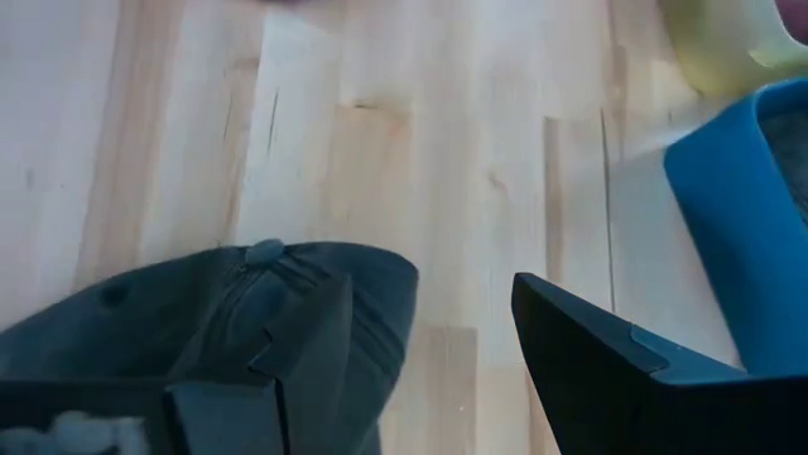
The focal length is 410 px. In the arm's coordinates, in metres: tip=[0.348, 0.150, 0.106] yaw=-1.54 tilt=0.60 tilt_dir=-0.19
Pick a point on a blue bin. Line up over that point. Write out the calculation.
Blue bin: pixel (725, 176)
Going straight down, the gripper lands at: (391, 310)
Offset right in the image ≈ 0.196 m
Offset up in the image ≈ 0.078 m
Image right, in the arm's axes = (cos(yaw), sin(yaw)) = (cos(-1.54), sin(-1.54)) = (0.031, -1.000)
Image up, in the arm's axes = (-sin(yaw), cos(yaw)) = (1.000, 0.031)
Move = offset right × image right + offset up × image up = 0.196 × (0.031, -1.000) + 0.078 × (1.000, 0.031) = (0.084, -0.194) m
New position = tip + move = (0.348, 0.150) + (0.084, -0.194) = (0.432, -0.044) m
Distance to move = √(0.084² + (-0.194)²) = 0.211 m
Lined up to begin with (within 0.02 m)? 0.211 ≥ 0.02, so no
